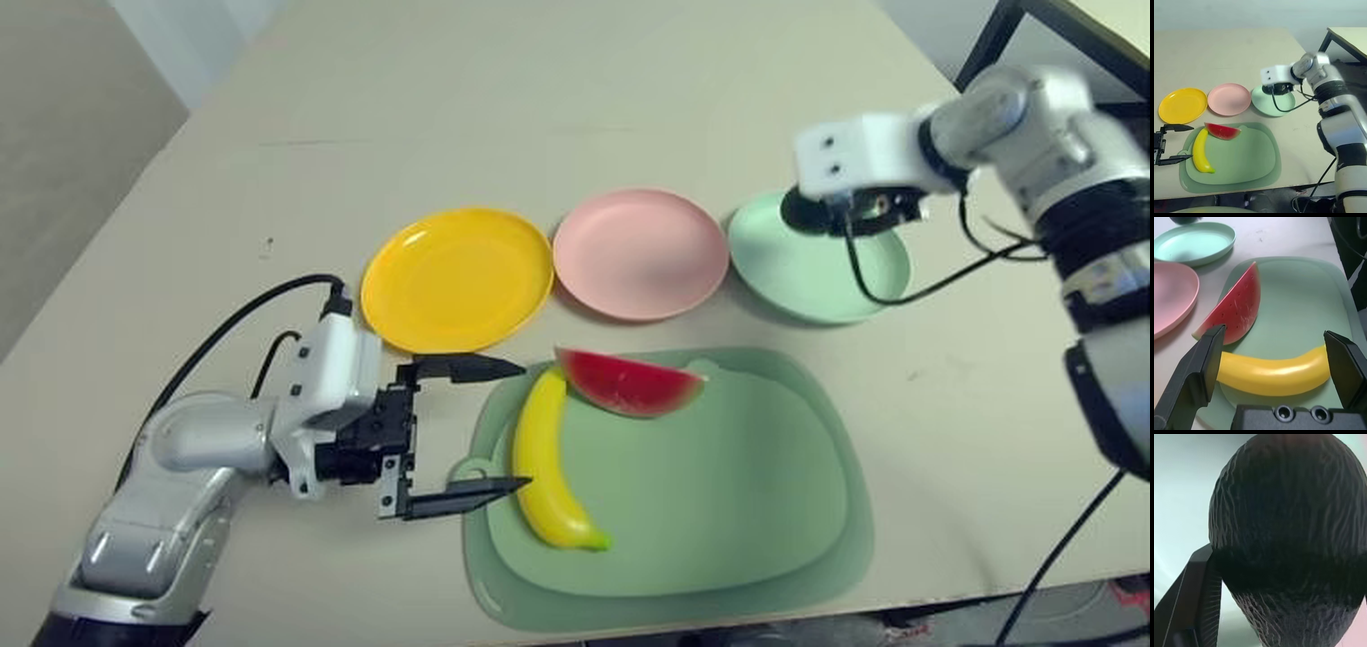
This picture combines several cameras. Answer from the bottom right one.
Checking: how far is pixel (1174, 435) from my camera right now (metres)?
I'd say 0.154 m.
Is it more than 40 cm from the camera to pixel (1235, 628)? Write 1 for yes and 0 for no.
0
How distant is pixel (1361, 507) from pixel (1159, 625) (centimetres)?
I'd say 7.0 cm.
